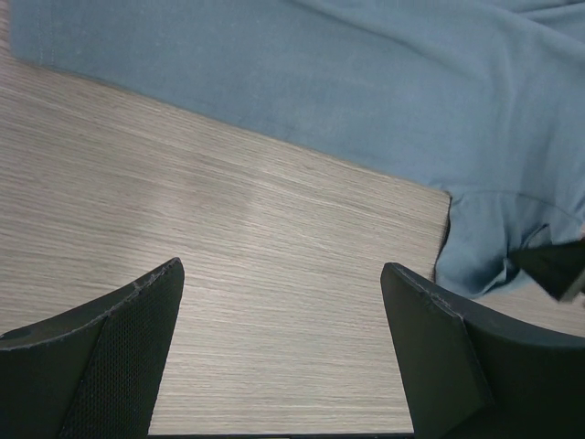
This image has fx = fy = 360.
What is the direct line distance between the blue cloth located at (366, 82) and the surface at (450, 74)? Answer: 97 mm
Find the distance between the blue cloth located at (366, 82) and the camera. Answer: 311 mm
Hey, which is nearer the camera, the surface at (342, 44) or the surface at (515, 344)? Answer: The surface at (515, 344)
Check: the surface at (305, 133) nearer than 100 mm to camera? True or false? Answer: False
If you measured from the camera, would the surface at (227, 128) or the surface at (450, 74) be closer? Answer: The surface at (227, 128)
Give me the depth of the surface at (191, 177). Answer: 269 mm
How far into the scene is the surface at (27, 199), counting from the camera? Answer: 232 mm
